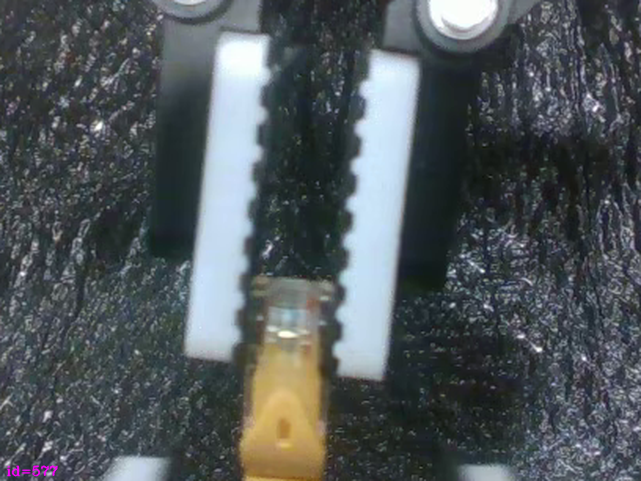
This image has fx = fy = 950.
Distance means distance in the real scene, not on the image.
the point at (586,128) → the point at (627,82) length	0.9 inches
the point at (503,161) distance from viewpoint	15.1 inches
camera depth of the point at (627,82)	14.9 inches
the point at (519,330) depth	14.8 inches
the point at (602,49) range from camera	15.0 inches
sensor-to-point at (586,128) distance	14.9 inches
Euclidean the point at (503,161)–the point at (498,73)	1.4 inches
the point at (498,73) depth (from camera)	15.2 inches
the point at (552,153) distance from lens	15.0 inches
